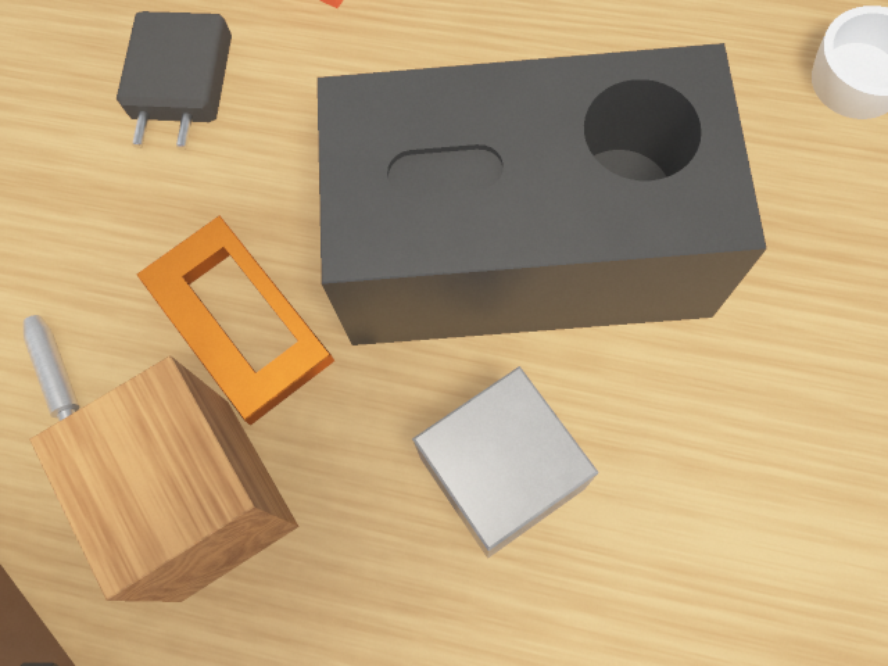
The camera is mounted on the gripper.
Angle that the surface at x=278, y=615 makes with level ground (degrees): 0
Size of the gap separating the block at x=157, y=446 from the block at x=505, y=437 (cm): 5.1
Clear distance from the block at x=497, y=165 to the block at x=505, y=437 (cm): 2.5
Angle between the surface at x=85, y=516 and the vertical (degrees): 90
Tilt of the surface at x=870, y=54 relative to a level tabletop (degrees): 1
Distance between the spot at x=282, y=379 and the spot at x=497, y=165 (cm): 11.4
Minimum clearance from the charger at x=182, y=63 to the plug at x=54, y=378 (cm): 8.0
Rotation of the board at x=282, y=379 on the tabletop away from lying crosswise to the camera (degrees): 51
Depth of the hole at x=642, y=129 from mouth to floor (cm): 4.6
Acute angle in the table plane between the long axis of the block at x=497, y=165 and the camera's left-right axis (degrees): 4
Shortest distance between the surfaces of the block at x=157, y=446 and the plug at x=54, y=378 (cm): 0.5
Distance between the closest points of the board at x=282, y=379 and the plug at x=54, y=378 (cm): 3.9
